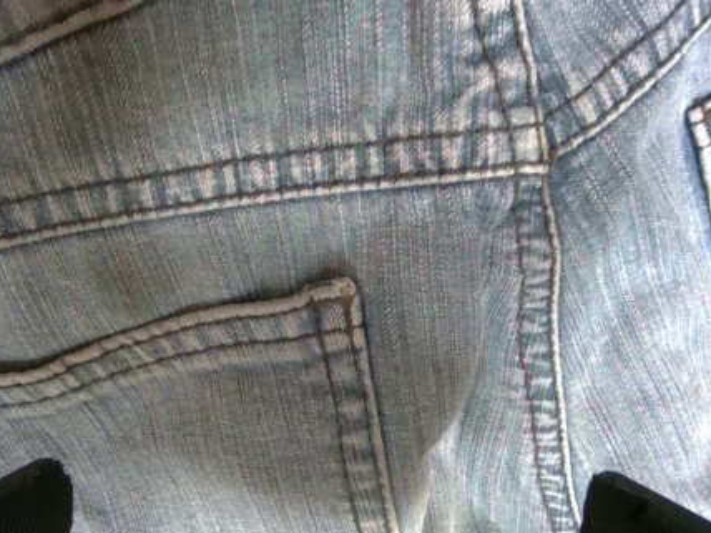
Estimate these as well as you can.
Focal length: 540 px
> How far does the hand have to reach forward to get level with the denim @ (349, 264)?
5.0 centimetres
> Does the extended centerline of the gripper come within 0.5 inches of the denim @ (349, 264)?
no
